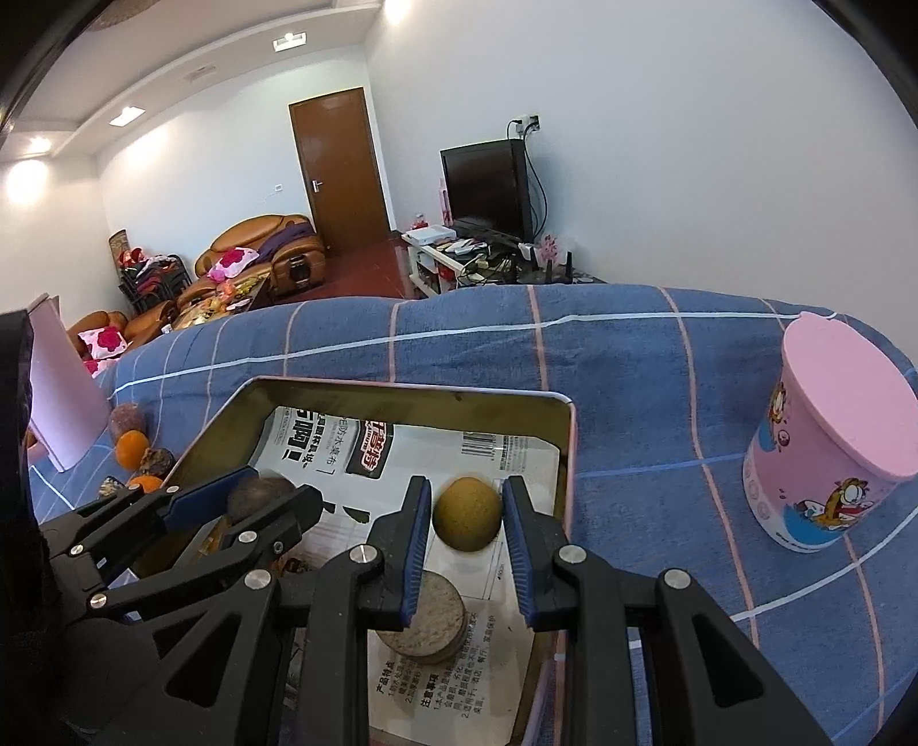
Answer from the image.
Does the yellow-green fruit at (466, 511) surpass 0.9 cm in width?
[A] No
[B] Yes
[B]
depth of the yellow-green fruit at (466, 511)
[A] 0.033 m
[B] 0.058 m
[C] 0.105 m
[C]
